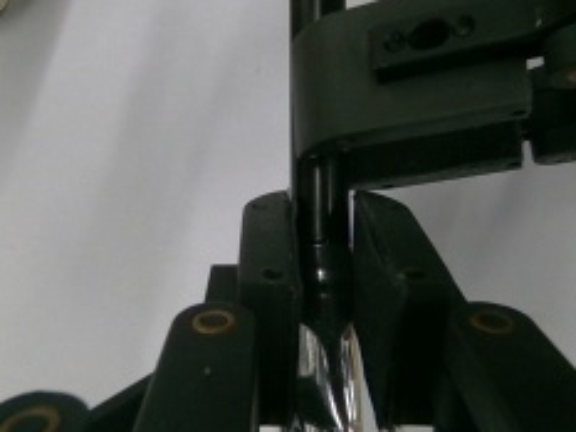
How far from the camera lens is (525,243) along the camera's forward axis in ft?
0.639

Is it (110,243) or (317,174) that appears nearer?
(317,174)

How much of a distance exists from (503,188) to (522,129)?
0.256 ft

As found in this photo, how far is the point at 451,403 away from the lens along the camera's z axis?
0.246 ft

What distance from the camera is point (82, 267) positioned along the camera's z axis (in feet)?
0.671

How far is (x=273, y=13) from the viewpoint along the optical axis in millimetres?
199

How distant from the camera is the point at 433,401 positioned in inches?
3.15

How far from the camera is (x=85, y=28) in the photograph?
0.665ft

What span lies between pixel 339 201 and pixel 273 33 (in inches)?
4.92

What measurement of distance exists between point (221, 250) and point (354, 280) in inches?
4.55

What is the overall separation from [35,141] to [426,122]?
0.582 feet

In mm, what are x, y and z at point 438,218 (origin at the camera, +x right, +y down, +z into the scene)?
(54, 1, 196)

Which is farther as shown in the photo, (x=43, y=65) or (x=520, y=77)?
(x=43, y=65)

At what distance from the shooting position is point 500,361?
2.58 inches

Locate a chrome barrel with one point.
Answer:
[325,393]

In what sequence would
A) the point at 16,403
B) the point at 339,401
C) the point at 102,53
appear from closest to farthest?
the point at 16,403, the point at 339,401, the point at 102,53

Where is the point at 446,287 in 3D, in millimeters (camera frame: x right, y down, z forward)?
(22, 10, 77)

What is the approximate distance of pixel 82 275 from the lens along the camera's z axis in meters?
0.204
